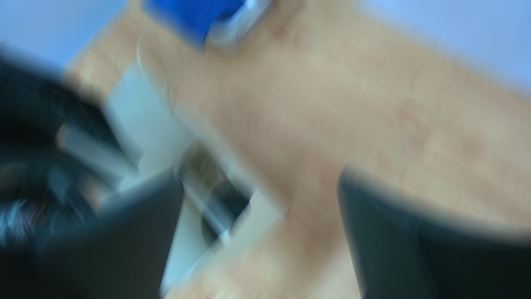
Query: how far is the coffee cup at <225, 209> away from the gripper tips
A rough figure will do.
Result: 267 millimetres
